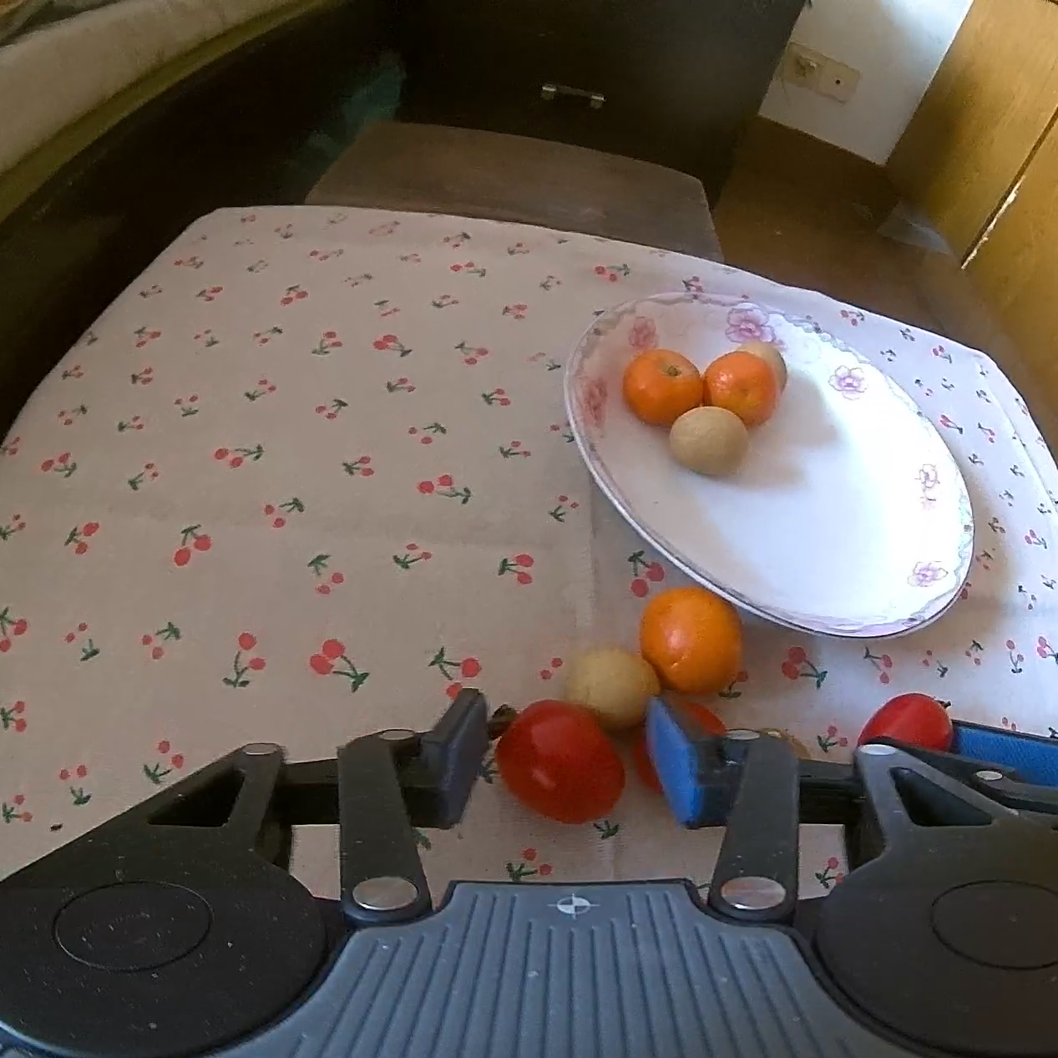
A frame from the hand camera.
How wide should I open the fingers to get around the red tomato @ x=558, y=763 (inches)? roughly 1.2 in
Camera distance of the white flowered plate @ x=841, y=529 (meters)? roughly 0.250 m
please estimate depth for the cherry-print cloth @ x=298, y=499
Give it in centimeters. roughly 20.5 cm
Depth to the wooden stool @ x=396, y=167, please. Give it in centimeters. roughly 35.7 cm
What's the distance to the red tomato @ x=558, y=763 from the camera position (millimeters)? roughly 156 mm
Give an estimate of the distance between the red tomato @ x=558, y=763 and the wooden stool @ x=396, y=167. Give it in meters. roughly 0.401 m
